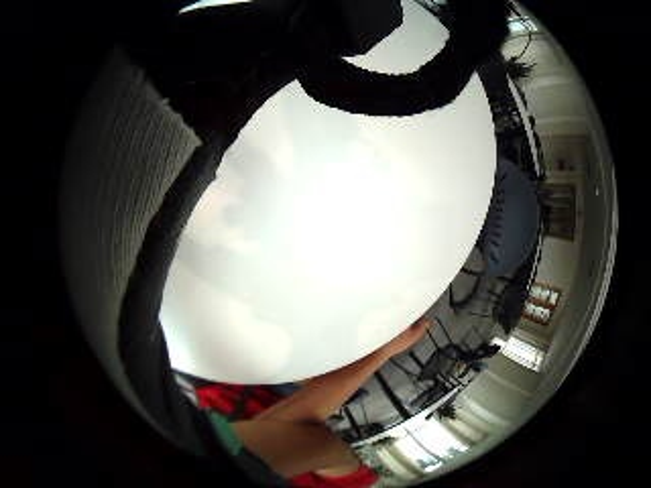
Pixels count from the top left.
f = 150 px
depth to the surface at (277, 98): 8cm
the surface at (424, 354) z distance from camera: 158cm
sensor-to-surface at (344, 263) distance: 11cm
